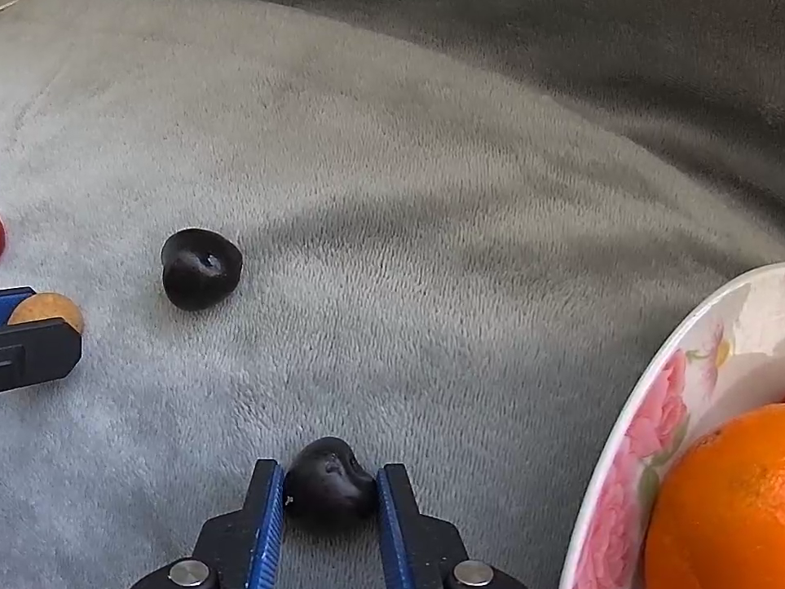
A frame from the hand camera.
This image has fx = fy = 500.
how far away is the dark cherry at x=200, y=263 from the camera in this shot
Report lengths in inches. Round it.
about 5 in
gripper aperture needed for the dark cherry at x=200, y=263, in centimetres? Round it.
about 2 cm
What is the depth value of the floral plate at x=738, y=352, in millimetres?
about 100 mm
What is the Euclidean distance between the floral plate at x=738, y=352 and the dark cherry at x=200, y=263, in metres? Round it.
about 0.15 m
